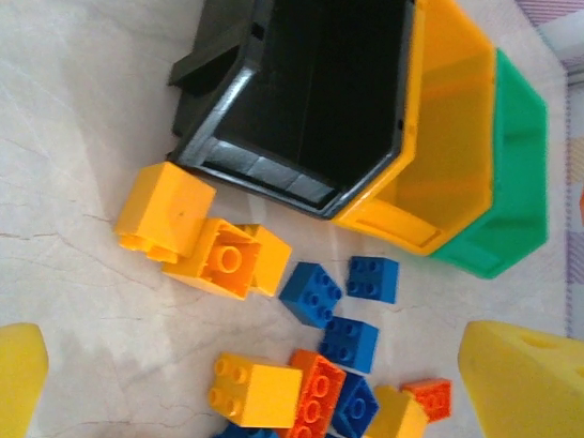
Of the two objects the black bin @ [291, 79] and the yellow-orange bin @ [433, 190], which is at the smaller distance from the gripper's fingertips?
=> black bin
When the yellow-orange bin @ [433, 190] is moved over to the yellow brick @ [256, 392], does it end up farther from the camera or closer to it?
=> closer
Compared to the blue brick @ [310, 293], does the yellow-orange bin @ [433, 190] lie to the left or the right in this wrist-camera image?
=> right
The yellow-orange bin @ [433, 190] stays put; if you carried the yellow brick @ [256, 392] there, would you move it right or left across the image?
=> right
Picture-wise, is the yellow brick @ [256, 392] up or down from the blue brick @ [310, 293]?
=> down
